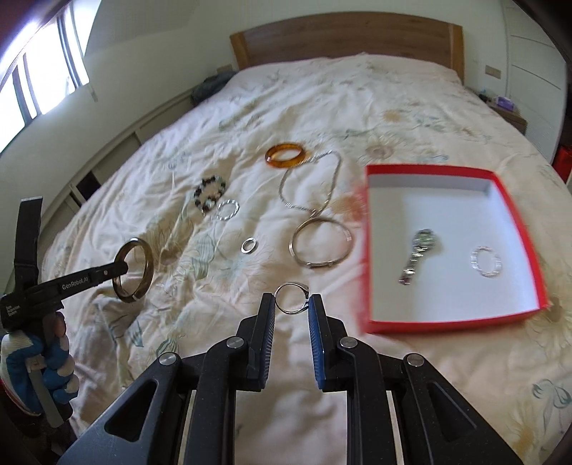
Question: Depth to point x=361, y=421, please.
Answer: 4 cm.

Question: Check: point x=403, y=267 nearer than 13 cm to camera?
Answer: No.

Question: Find the depth of point x=238, y=82.
Answer: 115 cm.

Question: Along the viewing direction, how far away is point x=147, y=209?
Answer: 36 cm.

Question: Where along the depth axis is point x=279, y=62, counting from the camera?
Answer: 134 cm.

